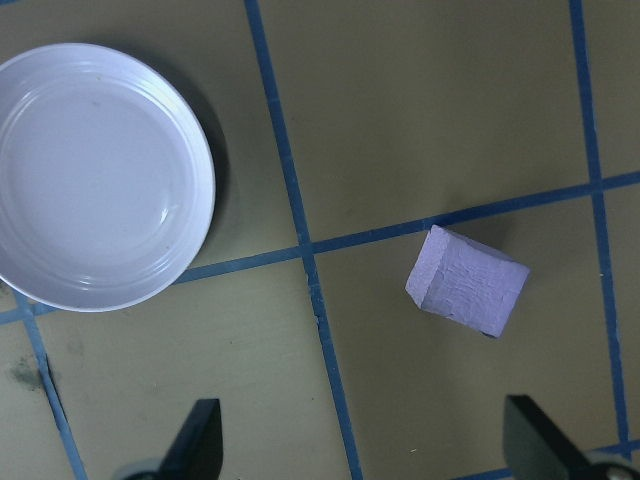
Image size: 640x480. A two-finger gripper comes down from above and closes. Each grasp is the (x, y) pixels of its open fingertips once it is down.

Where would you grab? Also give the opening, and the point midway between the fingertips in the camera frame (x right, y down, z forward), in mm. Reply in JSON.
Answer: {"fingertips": [[405, 300], [517, 253]], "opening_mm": 90, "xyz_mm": [101, 30, 347]}

